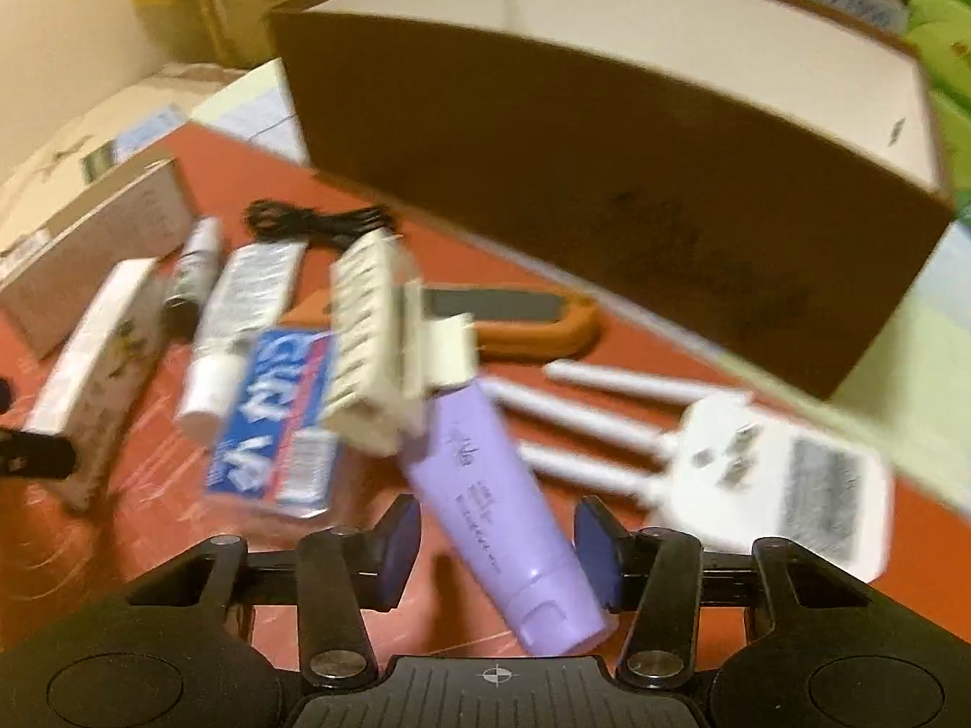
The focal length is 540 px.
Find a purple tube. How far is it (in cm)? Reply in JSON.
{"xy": [567, 614], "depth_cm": 12.4}
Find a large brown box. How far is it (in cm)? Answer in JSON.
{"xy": [720, 150], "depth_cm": 16.2}
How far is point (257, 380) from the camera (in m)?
0.197
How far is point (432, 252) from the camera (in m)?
0.281
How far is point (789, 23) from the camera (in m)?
0.276
